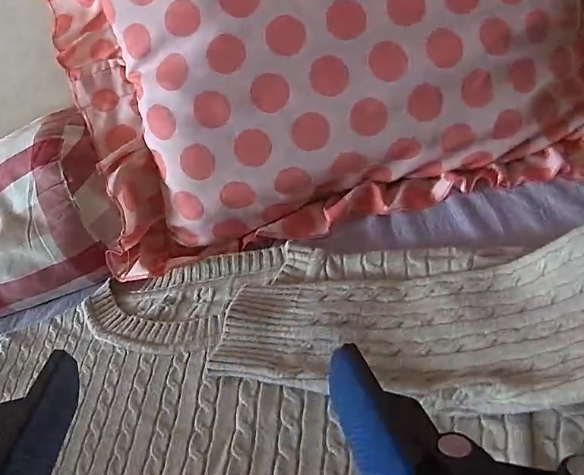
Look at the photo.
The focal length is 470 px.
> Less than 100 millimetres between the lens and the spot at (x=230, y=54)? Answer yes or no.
no
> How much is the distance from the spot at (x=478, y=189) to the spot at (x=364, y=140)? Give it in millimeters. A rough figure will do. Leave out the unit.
106
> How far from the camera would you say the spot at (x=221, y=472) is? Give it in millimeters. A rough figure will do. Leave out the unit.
235
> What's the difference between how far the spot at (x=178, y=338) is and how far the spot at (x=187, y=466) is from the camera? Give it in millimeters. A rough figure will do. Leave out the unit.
87
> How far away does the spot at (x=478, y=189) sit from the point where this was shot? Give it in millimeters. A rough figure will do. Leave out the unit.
357
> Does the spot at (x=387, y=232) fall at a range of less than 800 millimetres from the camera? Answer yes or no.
yes
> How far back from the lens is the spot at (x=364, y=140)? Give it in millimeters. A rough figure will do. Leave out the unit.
333
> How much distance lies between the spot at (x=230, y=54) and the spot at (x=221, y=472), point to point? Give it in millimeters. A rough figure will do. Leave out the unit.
268
